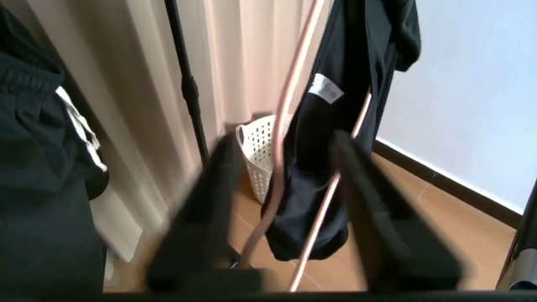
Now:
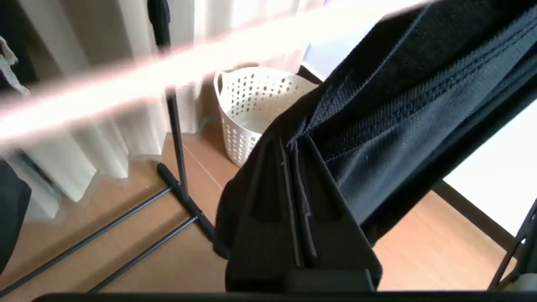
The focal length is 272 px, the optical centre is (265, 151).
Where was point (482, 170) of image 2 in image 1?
[511, 174]
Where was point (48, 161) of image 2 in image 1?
[105, 226]
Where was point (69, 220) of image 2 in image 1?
[123, 280]
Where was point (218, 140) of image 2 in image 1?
[247, 187]
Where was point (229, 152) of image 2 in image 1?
[258, 195]
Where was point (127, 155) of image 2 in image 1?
[168, 213]
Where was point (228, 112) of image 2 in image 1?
[252, 159]
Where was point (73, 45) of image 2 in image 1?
[121, 126]
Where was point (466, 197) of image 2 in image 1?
[504, 204]
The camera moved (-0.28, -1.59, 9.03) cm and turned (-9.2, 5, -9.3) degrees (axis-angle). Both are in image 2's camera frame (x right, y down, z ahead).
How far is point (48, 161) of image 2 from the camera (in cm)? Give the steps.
In image 1: (105, 226)
Lens distortion: small
Corrected for the turn = (105, 226) rotated by (9.2, -5, 9.3) degrees = (69, 154)
Parallax in x = 69 - 48 = 21 px
Pixels from centre = 69 - 265 = -196 px
Depth = (focal length · move right - pixels from centre · move ahead) / parallax = (272 · (-0.28) - (-196) · 9.03) / 21 = (-76.16 - (-1769.88)) / 21 = 1693.72 / 21 = 80.7 cm
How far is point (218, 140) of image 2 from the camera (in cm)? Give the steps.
In image 1: (247, 187)
Lens distortion: small
Corrected for the turn = (247, 187) rotated by (9.2, -5, 9.3) degrees = (221, 138)
Parallax in x = 221 - 218 = 3 px, too small to triangulate
Depth ≈ 129.4 cm
